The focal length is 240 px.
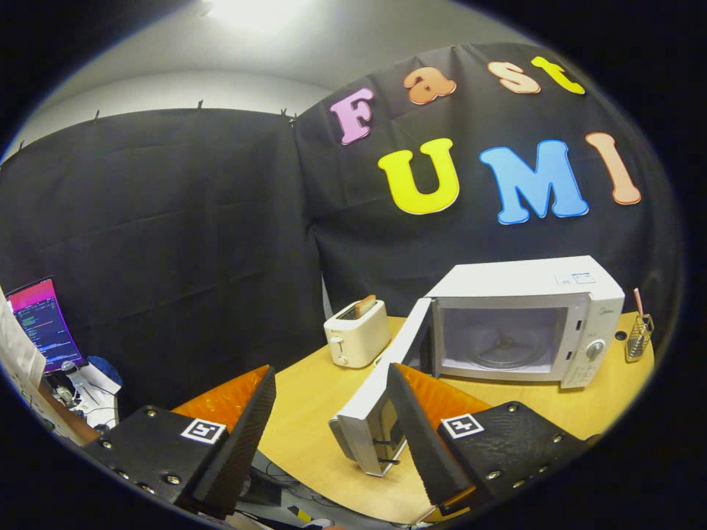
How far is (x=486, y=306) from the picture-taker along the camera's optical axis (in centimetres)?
37.4

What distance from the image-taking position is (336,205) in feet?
3.52

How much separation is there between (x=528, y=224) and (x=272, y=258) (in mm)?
994

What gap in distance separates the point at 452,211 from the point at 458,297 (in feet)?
1.62

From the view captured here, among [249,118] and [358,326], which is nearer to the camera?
[358,326]

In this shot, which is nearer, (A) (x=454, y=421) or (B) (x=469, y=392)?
(A) (x=454, y=421)

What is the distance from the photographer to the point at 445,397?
0.309ft

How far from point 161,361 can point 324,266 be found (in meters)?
0.89

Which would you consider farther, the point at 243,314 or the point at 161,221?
the point at 243,314

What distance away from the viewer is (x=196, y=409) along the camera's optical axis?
0.230 ft

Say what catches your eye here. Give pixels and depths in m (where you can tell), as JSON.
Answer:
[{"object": "wooden tabletop", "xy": [308, 412], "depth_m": 0.451}, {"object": "white toaster", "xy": [356, 335], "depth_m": 0.588}, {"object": "white microwave", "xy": [526, 324]}]

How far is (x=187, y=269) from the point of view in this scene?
731mm

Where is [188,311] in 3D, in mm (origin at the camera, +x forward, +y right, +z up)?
(719, -598, -190)

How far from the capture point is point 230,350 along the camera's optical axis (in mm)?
814

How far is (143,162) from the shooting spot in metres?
0.58

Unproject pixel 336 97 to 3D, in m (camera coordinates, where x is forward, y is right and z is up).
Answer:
(0.925, -0.054, 0.965)

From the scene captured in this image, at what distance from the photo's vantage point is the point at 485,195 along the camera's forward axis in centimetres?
69.2

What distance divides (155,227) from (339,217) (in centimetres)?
77.8
